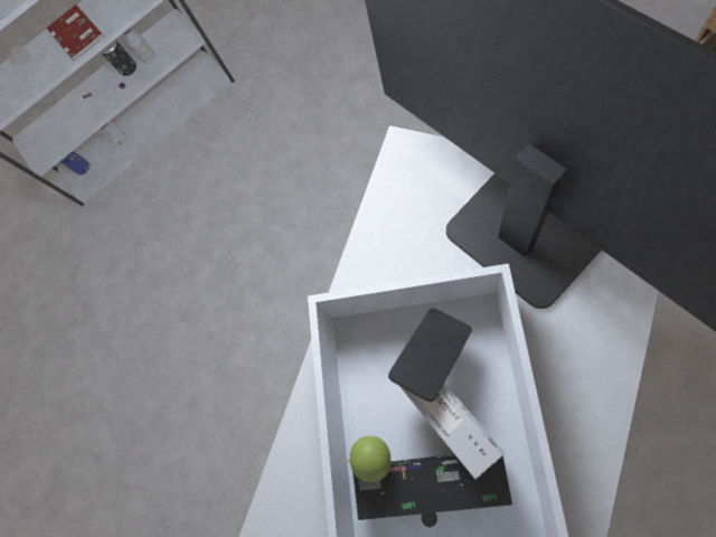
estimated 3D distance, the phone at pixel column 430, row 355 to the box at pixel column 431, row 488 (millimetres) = 182
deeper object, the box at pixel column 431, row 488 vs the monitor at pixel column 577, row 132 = box
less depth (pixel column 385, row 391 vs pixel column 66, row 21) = pixel column 385, row 391
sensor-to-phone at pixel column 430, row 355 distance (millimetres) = 730
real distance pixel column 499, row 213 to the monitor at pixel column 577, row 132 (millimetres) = 351
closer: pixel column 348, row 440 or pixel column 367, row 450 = pixel column 367, row 450
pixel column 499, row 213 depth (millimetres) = 883
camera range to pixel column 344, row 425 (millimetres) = 831
